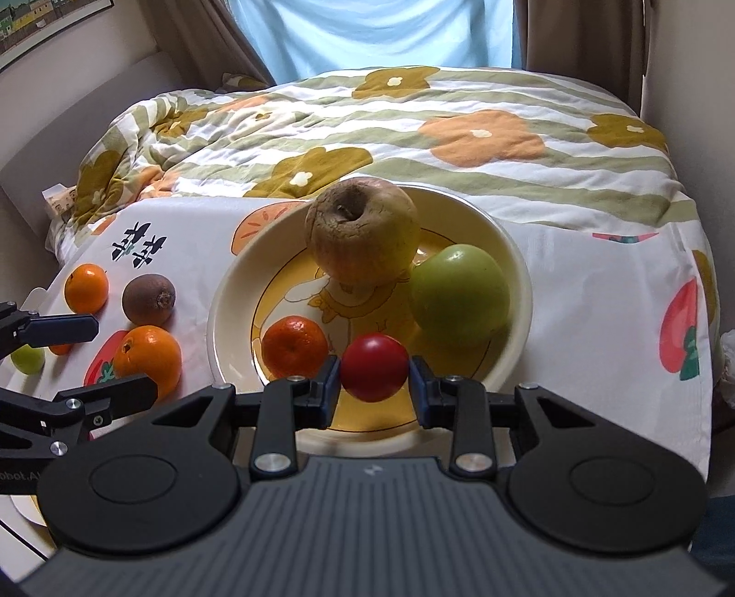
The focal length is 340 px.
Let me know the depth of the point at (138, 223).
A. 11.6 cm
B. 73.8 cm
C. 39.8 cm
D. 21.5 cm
C
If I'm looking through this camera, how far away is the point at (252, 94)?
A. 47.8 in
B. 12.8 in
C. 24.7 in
A
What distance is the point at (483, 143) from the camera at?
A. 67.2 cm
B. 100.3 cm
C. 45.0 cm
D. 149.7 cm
A
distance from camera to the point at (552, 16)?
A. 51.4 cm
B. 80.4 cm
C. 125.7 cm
B
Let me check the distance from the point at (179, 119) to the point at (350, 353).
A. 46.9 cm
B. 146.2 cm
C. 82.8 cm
B
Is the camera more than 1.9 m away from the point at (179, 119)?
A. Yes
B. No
B
